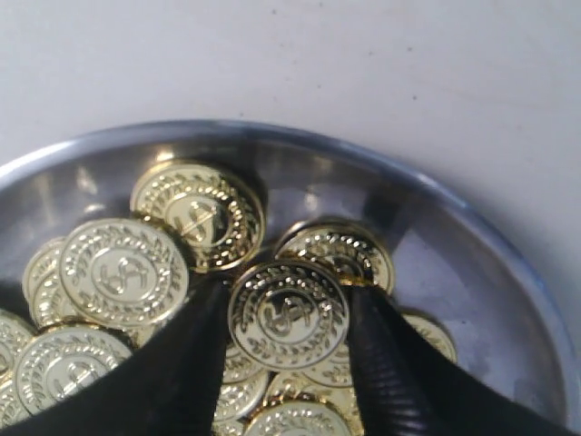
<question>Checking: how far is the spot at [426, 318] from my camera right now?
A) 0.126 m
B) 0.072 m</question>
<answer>A</answer>
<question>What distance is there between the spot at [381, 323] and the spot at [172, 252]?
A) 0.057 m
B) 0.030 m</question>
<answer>A</answer>
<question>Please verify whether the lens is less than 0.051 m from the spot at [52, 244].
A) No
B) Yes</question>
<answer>A</answer>
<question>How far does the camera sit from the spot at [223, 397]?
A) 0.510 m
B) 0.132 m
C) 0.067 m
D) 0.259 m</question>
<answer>B</answer>
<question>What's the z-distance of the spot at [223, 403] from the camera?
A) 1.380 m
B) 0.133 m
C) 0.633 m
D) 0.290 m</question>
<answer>B</answer>
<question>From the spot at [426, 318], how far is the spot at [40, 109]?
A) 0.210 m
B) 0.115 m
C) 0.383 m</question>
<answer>B</answer>
